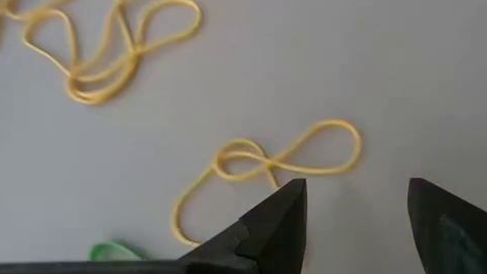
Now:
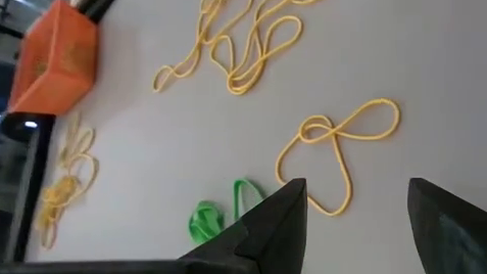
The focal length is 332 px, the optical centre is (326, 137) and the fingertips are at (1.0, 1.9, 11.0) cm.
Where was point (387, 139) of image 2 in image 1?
[347, 173]
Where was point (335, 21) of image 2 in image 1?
[254, 15]
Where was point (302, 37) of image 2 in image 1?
[203, 29]
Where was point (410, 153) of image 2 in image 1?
[379, 192]
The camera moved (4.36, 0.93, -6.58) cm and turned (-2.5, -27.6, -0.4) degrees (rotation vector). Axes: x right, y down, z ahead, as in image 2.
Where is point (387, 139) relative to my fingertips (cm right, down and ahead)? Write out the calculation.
Match in image 1: (347, 173)
Lens distortion: small
Without the rotation = (347, 173) rotated by (2.5, 27.6, 0.4) degrees = (526, 164)
Shift in x = 526 - 387 = 139 px
Pixels from centre = 526 - 326 = 200 px
Depth = (focal length * move right - pixels from centre * move ahead) / shift = (332 * 4.36 - 200 * (-6.58)) / 139 = (1447.52 - (-1316)) / 139 = 2763.52 / 139 = 19.9 cm
Right of the camera = (x - centre x) * depth / focal length = (387 - 326) * 19.9 / 332 = 3.7 cm
Down from the camera = (y - centre y) * depth / focal length = (139 - 137) * 19.9 / 332 = 0.1 cm
From the fingertips = (right, down, depth) - fingertips = (3.7, 0.1, 19.9) - (1.0, 1.9, 11.0) = (2.7, -1.8, 8.9) cm
Between the fingers? no
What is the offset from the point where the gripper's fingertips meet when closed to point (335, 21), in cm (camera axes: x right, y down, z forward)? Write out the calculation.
Match in image 1: (254, 15)
Lens distortion: small
Without the rotation = (254, 15) rotated by (2.5, 27.6, 0.4) degrees = (418, -4)
Shift in x = 418 - 335 = 83 px
Pixels from centre = 418 - 326 = 92 px
Depth = (focal length * move right - pixels from centre * move ahead) / shift = (332 * 4.36 - 92 * (-6.58)) / 83 = (1447.52 - (-605.36)) / 83 = 2052.88 / 83 = 24.7 cm
Right of the camera = (x - centre x) * depth / focal length = (335 - 326) * 24.7 / 332 = 0.7 cm
Down from the camera = (y - centre y) * depth / focal length = (21 - 137) * 24.7 / 332 = -8.6 cm
From the fingertips = (right, down, depth) - fingertips = (0.7, -8.6, 24.7) - (1.0, 1.9, 11.0) = (-0.3, -10.5, 13.7) cm
Between the fingers? no
